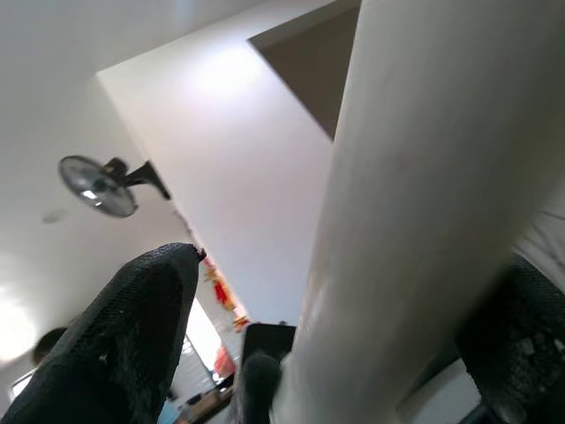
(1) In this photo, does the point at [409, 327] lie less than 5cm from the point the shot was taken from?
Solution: no
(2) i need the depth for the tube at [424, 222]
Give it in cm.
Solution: That's 5.3cm.
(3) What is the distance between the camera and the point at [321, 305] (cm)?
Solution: About 7.2cm from the camera.
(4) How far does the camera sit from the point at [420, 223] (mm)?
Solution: Looks like 54mm.
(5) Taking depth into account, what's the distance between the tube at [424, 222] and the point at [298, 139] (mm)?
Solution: That's roughly 822mm.
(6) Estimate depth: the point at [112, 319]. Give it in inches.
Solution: I'd say 2.6in.
